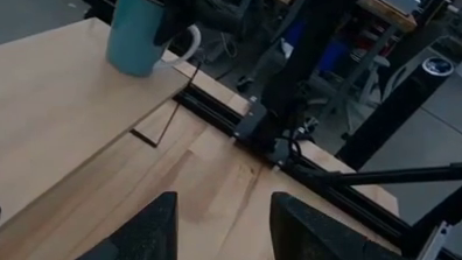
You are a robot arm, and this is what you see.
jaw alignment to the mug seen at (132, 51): 10 cm left and 0 cm up.
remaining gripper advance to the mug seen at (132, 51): 44 cm.
